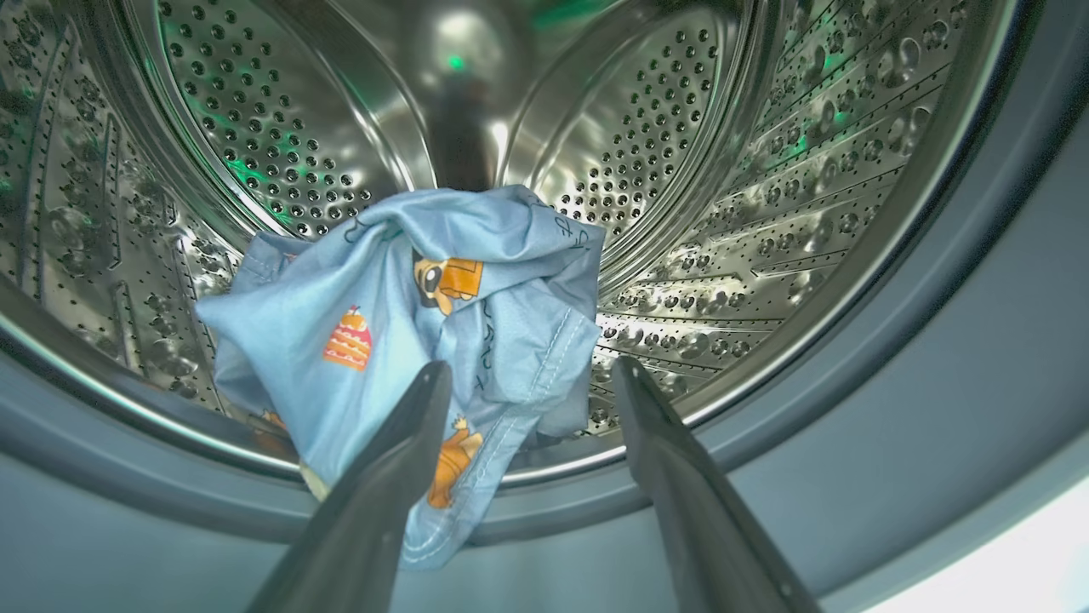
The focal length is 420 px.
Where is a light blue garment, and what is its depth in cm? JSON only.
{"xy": [400, 340], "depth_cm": 12.7}
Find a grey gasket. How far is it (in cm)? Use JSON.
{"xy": [978, 408], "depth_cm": 10.4}
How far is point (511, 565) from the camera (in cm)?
14.2
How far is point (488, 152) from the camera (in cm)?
35.8
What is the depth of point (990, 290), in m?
0.111
